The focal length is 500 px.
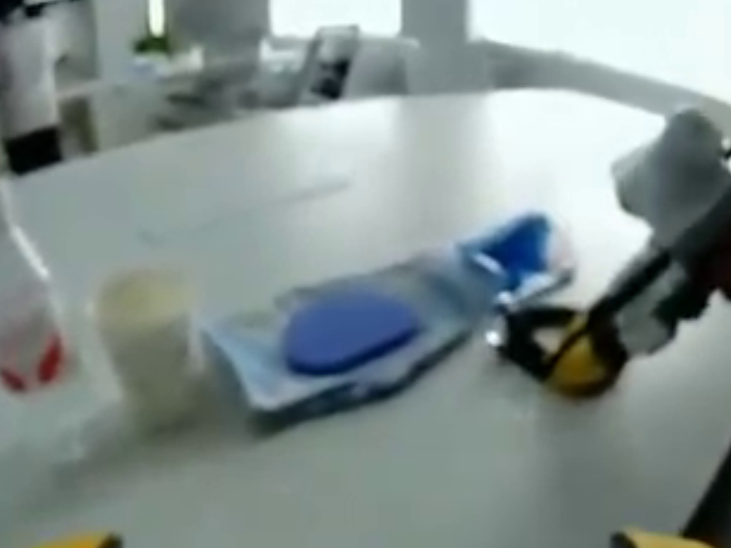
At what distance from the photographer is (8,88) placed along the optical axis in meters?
2.005

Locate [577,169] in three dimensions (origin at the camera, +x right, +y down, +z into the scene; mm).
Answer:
(382, -196, 845)

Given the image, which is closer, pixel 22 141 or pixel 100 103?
pixel 22 141

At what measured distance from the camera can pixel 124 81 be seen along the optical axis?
2.730 m

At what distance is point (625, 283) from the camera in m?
0.316

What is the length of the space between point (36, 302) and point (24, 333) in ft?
0.058

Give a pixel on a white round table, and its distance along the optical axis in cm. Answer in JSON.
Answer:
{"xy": [364, 530], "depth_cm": 23.6}

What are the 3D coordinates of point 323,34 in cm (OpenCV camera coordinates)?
(-24.1, -144.7, 278.5)

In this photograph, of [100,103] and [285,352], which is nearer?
[285,352]

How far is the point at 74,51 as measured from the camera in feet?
14.618

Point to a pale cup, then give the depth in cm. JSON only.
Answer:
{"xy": [148, 342], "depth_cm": 26.2}

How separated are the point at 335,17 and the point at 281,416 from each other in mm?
3943

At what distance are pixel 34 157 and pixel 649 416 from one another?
2927 millimetres

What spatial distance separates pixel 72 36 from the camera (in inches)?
173.74

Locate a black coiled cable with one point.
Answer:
(544,342)

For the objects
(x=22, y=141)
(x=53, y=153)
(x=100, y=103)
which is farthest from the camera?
(x=100, y=103)

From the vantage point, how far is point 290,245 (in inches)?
21.24

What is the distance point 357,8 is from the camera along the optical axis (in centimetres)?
345.1

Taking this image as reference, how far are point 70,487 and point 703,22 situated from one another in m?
2.669

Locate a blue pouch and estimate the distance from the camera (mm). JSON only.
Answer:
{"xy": [511, 243], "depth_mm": 493}

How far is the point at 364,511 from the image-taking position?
0.247 metres
